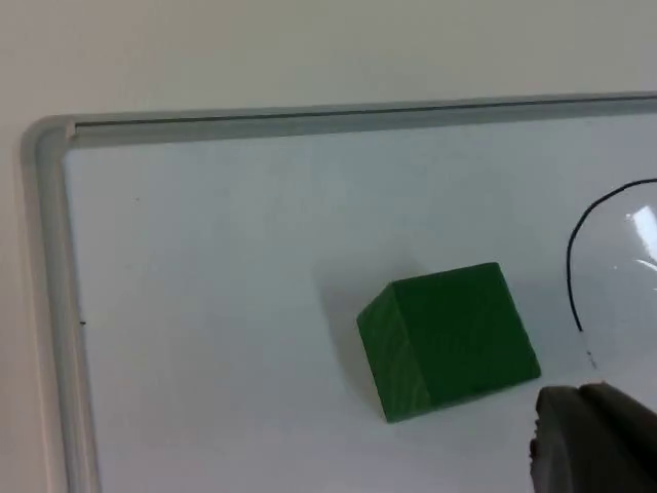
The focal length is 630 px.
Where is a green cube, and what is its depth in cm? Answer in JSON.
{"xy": [446, 341], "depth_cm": 23.8}
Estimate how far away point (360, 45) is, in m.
0.371
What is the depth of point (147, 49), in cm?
32.9
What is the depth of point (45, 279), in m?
0.265
